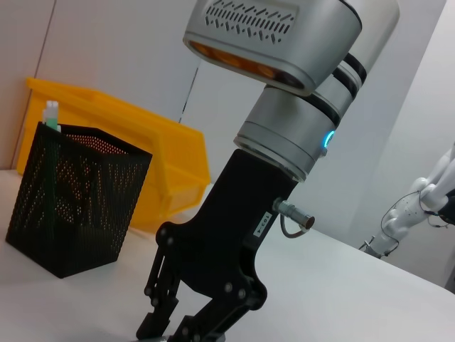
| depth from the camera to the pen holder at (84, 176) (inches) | 13.5 |
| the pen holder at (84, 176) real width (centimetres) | 9.6 |
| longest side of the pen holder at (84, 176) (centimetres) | 14.0 |
